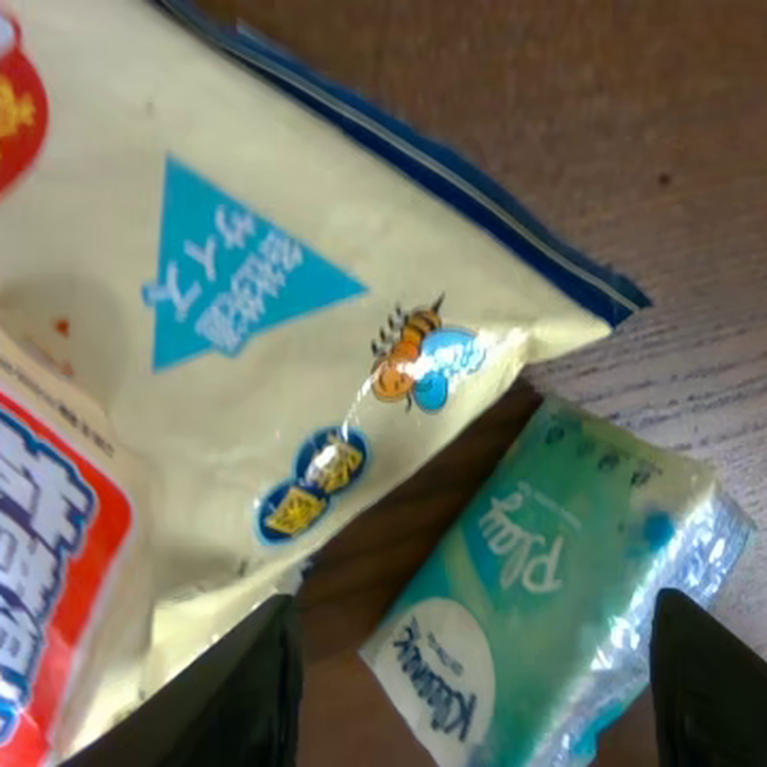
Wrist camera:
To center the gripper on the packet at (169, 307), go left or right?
From what I can see, left.
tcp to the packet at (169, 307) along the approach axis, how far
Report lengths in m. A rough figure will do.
Close to 0.02 m.
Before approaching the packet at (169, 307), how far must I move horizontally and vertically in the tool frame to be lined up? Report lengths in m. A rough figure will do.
You'd move 0.04 m to the left and 0.04 m up.
